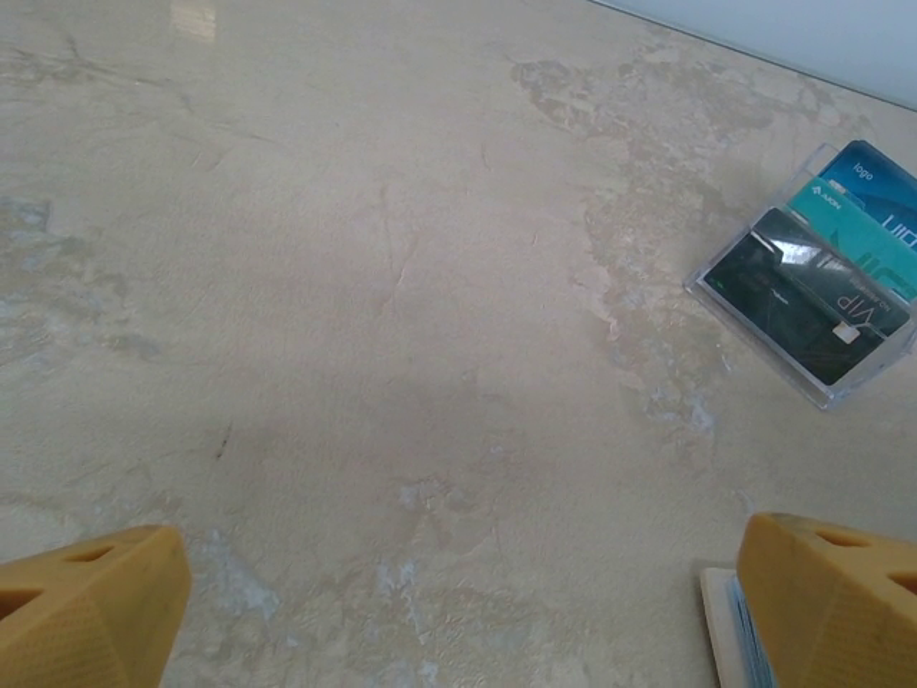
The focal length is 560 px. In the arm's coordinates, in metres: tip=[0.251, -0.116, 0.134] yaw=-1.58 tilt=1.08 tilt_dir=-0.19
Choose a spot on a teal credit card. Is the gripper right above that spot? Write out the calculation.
Teal credit card: at (880, 254)
Where the gripper would land: (344, 629)
Offset right in the picture ≈ 0.271 m
Offset up in the picture ≈ 0.193 m
Picture right, in the arm's axes = (cos(yaw), sin(yaw)) = (cos(-1.58), sin(-1.58)) = (-0.009, -1.000)
Picture up, in the arm's axes = (-sin(yaw), cos(yaw)) = (1.000, -0.009)
Move = offset right · picture right + offset up · picture up = 0.271 · (-0.009, -1.000) + 0.193 · (1.000, -0.009) = (0.191, -0.273) m
Goal = tip + move = (0.251, -0.116) + (0.191, -0.273) = (0.442, -0.389) m
Distance to move = √(0.191² + (-0.273)²) = 0.333 m
Lined up (within 0.02 m)? 0.333 ≥ 0.02, so no
